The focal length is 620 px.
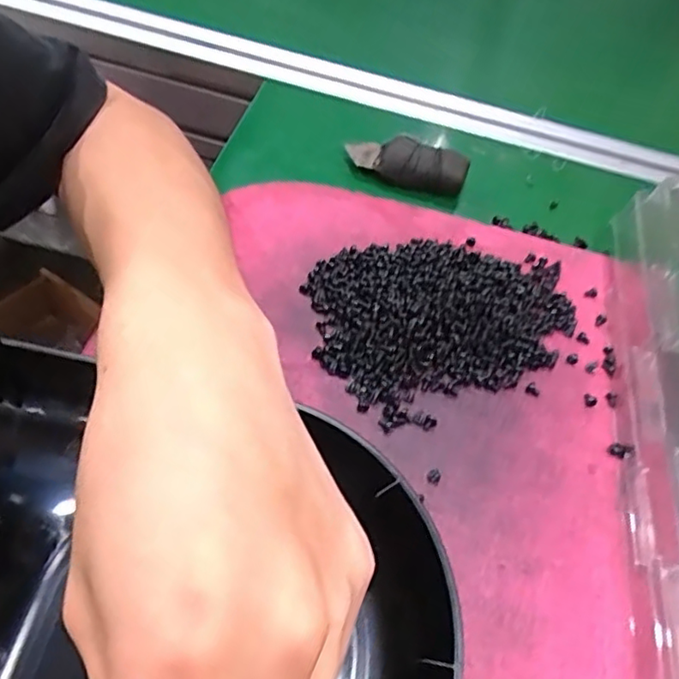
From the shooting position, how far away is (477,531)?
24.2 centimetres

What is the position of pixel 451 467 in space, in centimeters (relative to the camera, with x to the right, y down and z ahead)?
(4.6, 5.3, 25.7)

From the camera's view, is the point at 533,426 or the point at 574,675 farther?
the point at 533,426

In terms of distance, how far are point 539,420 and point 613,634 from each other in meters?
0.09

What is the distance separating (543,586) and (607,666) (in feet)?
0.11

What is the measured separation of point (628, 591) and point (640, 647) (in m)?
0.02

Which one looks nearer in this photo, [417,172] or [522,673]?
[522,673]

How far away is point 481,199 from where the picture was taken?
401mm

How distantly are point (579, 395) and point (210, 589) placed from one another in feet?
0.70

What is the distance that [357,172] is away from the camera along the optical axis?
37.6 cm

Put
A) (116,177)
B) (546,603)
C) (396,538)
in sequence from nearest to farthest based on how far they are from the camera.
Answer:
(396,538) < (546,603) < (116,177)

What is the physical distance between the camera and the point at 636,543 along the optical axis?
24.8cm

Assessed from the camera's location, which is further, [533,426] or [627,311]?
[627,311]

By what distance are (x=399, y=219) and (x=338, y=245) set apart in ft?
0.14

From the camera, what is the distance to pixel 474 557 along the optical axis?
0.24 m

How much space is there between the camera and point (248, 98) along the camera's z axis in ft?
1.44

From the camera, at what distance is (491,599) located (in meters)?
0.23

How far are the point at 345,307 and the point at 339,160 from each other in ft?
0.43

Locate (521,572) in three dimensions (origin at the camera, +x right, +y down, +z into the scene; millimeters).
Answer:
(69, 88, 235)

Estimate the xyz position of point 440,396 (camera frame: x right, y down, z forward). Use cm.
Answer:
(4.5, 2.5, 27.8)

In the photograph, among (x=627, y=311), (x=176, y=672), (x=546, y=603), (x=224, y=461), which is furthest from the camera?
(x=627, y=311)

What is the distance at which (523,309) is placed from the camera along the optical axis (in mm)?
307

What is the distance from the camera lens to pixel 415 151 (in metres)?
0.37
